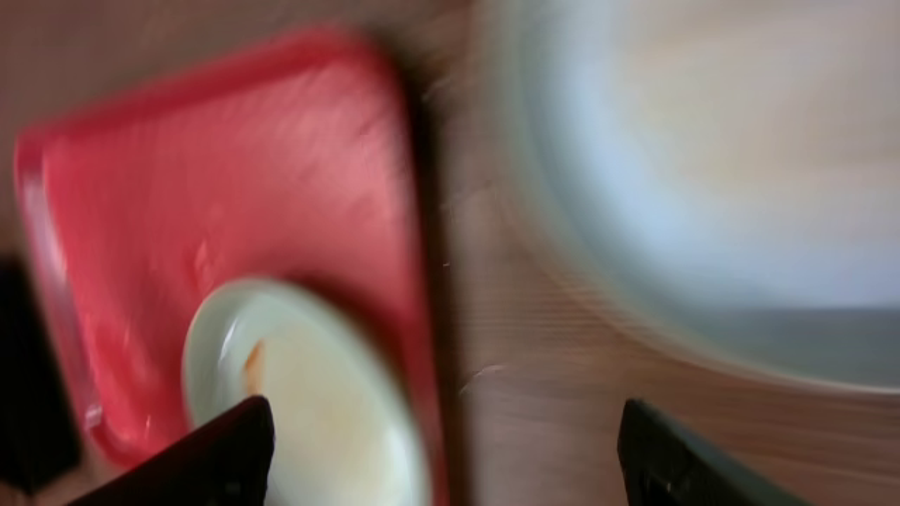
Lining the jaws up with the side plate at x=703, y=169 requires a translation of 81mm to the right and 35mm up.
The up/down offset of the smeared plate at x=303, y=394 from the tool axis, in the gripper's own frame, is 112mm down.
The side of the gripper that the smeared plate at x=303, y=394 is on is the left.
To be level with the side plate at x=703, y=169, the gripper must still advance 70mm.
